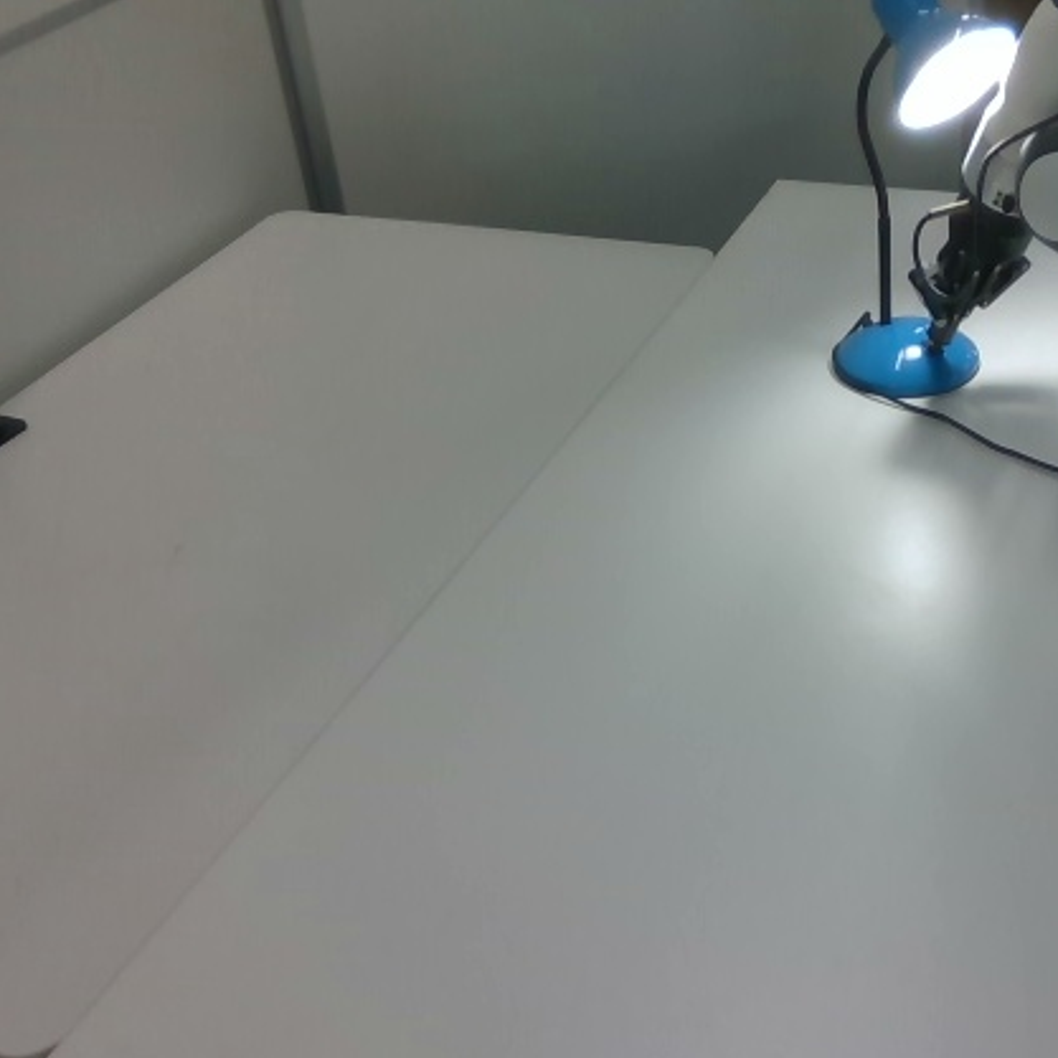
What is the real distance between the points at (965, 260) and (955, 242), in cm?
2.1
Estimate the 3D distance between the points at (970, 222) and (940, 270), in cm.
5.6
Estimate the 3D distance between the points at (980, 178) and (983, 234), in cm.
5.3
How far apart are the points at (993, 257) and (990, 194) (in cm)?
6.7
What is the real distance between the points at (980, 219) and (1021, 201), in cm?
14.9
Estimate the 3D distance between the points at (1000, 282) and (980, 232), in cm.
10.8
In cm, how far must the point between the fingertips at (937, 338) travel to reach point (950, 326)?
3.1
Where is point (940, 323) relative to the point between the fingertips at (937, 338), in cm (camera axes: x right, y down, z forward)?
-0.3, -0.9, -3.1
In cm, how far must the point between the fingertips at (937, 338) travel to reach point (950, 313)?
5.1
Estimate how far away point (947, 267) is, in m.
1.364
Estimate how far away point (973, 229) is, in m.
1.329
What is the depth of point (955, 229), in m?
1.347
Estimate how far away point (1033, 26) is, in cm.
119.6
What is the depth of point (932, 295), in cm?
138.1
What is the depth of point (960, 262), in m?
1.363
